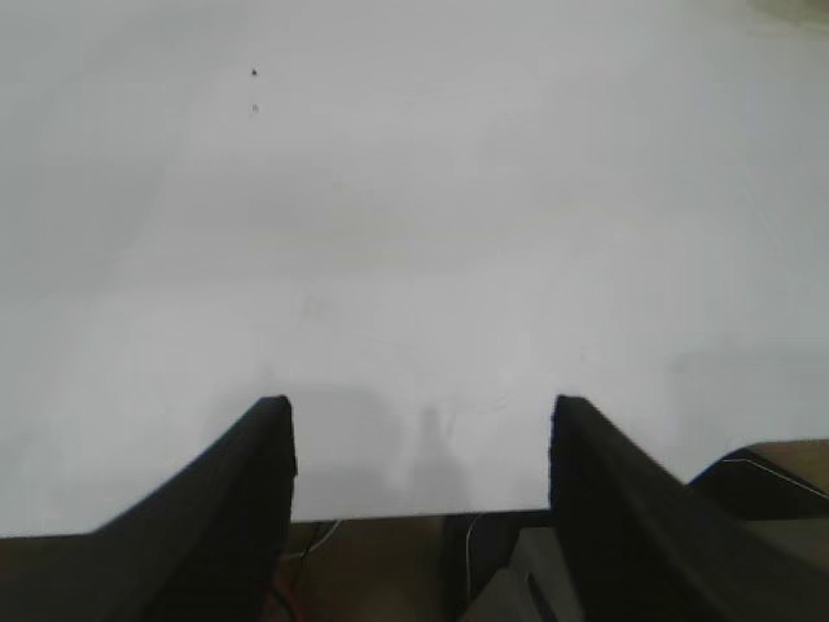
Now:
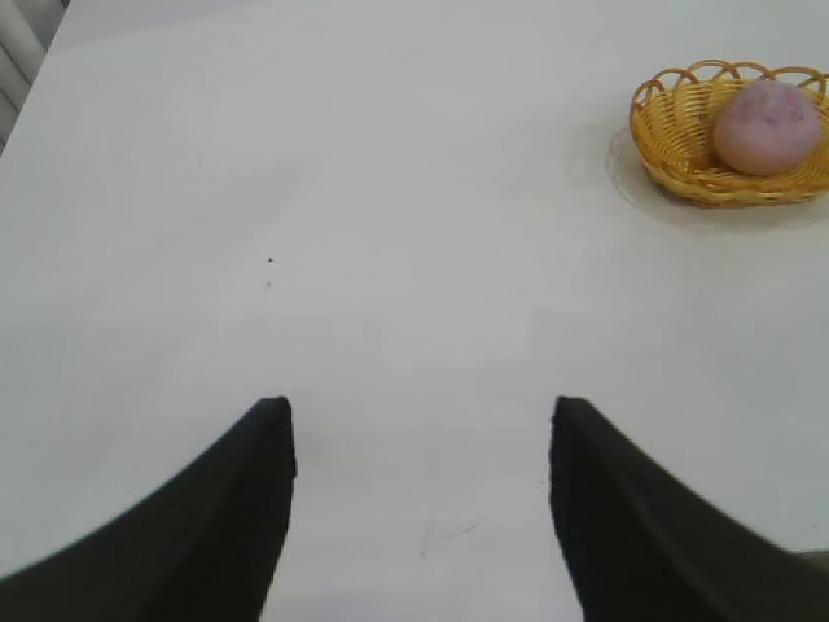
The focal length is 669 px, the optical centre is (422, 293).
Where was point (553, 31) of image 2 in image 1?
out of view
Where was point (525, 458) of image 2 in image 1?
[569, 354]
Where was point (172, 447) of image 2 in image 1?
[184, 335]
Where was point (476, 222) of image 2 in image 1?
[522, 60]
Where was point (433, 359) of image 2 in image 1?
[468, 237]
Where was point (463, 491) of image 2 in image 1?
[499, 390]
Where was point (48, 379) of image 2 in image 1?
[40, 254]
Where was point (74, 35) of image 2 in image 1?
out of view
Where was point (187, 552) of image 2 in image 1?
on the gripper
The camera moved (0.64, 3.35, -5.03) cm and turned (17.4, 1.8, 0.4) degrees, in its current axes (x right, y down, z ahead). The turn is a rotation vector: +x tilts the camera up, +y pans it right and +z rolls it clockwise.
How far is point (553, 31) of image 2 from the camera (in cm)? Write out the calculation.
Match in image 1: out of view, so can't triangulate
Estimated depth ~ 54.7 cm
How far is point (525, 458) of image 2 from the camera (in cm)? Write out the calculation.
Match in image 1: (569, 354)
Lens distortion: small
With the camera's turn undone = (569, 354) rotated by (-17.4, -1.8, -0.4) degrees = (559, 569)
Parallax in y = 569 - 458 = 111 px
Pixels from centre = 569 - 293 = 276 px
Depth = (focal length * move down - pixels from centre * move ahead) / parallax = (669 * 3.35 - 276 * (-5.03)) / 111 = (2241.15 - (-1388.28)) / 111 = 3629.43 / 111 = 32.7 cm
